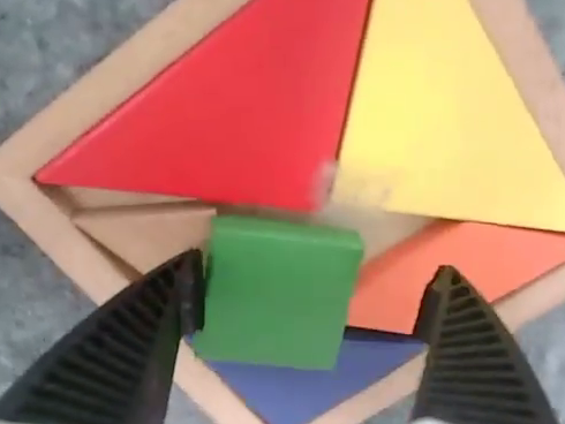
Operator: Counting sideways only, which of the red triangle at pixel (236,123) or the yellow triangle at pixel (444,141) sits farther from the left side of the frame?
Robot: the yellow triangle
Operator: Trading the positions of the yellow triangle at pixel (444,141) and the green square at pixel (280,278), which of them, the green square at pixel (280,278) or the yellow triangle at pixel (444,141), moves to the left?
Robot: the yellow triangle
